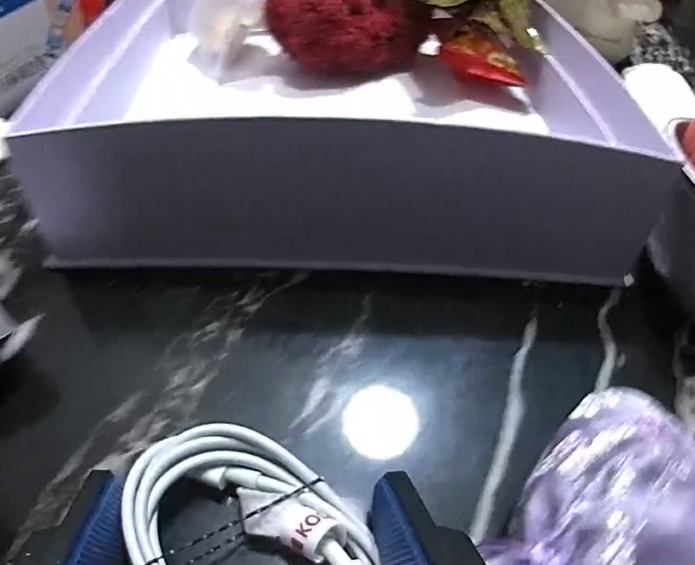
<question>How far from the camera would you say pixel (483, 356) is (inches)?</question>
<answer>Looks like 6.3 in.</answer>
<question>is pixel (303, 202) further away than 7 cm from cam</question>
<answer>yes</answer>
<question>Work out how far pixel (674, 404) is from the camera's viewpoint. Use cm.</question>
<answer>I'd say 15.3 cm.</answer>
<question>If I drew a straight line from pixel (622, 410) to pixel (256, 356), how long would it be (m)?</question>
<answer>About 0.104 m, straight-line.</answer>
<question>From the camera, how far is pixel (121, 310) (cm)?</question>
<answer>Maybe 16.2 cm.</answer>
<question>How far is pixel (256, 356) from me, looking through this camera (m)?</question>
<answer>The depth is 0.154 m.</answer>
